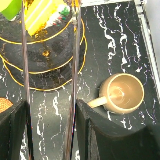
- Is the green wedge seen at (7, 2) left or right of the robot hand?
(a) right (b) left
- b
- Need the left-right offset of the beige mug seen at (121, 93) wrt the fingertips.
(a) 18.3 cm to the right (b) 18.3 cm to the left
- a
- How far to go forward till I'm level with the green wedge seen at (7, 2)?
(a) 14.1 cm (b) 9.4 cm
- a
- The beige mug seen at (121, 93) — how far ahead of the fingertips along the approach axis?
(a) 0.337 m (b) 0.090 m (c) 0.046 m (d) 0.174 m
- d
